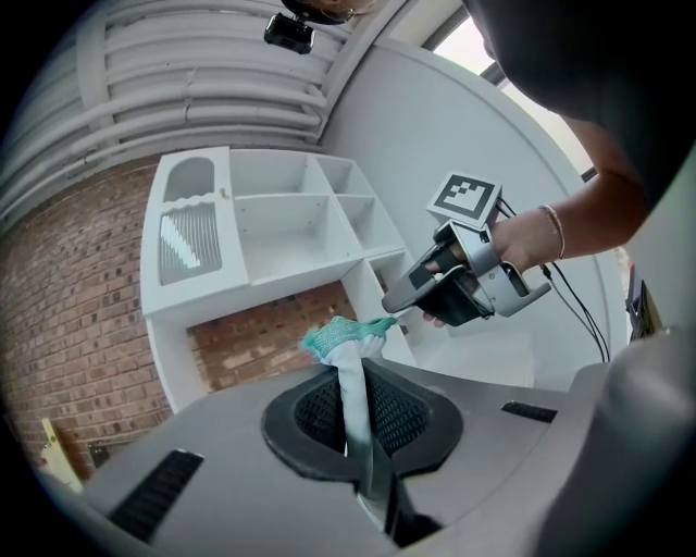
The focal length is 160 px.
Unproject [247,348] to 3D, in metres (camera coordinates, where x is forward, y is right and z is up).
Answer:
(0.571, -0.431, -0.287)

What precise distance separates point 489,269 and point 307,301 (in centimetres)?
74.7

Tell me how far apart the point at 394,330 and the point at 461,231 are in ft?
1.74

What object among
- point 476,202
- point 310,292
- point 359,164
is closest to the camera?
point 476,202

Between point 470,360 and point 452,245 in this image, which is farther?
point 470,360

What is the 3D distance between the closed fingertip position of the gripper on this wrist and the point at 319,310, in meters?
0.71

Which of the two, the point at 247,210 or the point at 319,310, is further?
the point at 319,310

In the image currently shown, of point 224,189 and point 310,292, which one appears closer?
point 224,189

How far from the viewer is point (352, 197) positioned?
75.4cm

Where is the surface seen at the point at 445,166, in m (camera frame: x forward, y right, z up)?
(0.681, 0.463, 0.564)

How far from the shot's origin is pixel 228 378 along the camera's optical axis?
0.49 m

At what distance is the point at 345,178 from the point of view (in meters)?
0.98

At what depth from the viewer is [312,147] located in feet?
4.36

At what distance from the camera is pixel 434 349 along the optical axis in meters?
0.70

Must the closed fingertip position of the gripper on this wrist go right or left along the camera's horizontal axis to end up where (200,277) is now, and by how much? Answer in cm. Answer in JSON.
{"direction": "left", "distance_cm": 39.2}

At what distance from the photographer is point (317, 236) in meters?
0.84

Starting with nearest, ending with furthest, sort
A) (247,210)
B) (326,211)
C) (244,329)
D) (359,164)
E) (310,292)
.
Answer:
1. (247,210)
2. (244,329)
3. (326,211)
4. (310,292)
5. (359,164)

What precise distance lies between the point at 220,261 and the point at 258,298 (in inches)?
7.86

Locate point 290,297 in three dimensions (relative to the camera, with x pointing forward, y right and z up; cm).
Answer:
(74.4, -29.6, -9.2)

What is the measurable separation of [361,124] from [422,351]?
1.56 m

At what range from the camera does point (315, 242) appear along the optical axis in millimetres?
837

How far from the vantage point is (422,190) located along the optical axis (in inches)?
32.23

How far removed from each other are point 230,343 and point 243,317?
120 mm

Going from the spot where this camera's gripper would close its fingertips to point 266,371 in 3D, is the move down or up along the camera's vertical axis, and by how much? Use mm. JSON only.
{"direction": "down", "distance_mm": 329}

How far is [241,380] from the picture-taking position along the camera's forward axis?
514 millimetres

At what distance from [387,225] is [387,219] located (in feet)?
0.11

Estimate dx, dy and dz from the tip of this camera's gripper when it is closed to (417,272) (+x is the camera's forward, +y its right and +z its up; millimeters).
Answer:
(65, 62, 59)
